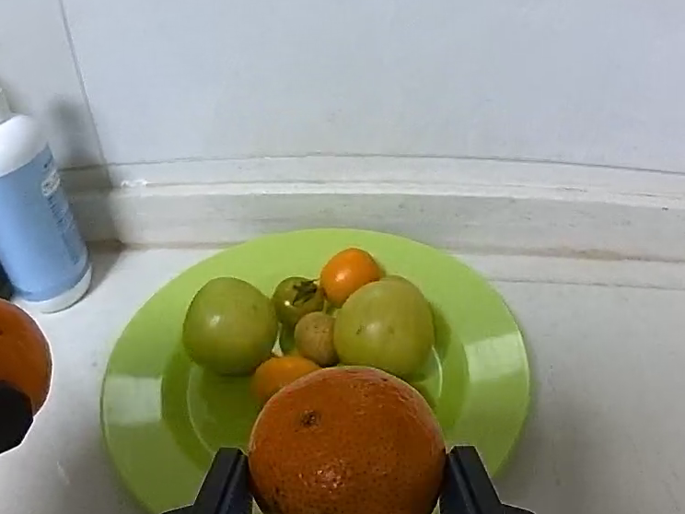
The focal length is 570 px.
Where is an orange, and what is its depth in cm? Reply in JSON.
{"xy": [344, 446], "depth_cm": 10.5}
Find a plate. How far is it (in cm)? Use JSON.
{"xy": [165, 413], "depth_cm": 27.7}
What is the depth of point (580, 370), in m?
0.293
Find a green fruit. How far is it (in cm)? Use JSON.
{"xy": [232, 325], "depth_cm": 27.8}
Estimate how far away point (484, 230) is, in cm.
36.5
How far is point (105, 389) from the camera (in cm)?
27.8
